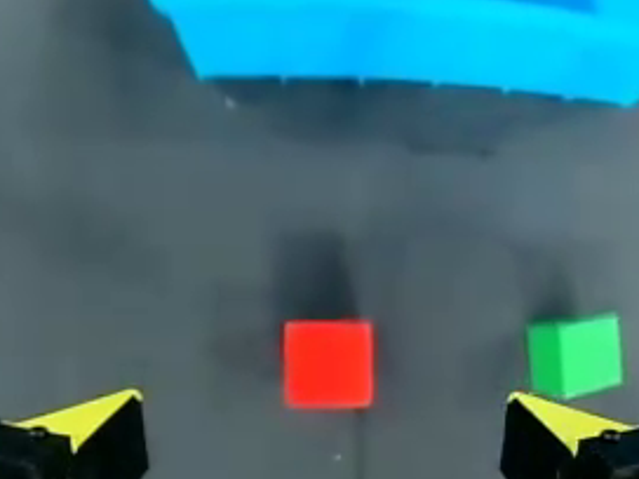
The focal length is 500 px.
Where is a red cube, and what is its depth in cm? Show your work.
Location: (327, 353)
Edge pixels: (285, 365), (372, 365)
Apparent size = 372 - 285 = 87 px
True size ≈ 3.0 cm
Depth = focal length × true size / apparent size = 500 × 3.0 / 87 = 17.2 cm
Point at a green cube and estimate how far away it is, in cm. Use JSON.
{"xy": [572, 353], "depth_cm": 17.2}
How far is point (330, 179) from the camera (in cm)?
20.8
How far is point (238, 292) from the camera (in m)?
0.198
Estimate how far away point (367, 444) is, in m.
0.189
